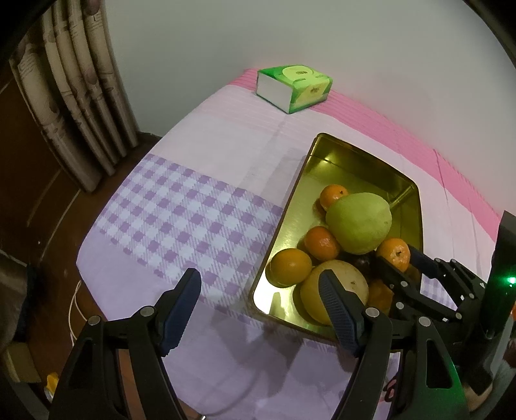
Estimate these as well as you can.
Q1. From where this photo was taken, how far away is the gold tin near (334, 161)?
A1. It's about 269 millimeters away.

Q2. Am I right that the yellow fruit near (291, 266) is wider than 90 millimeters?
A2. No.

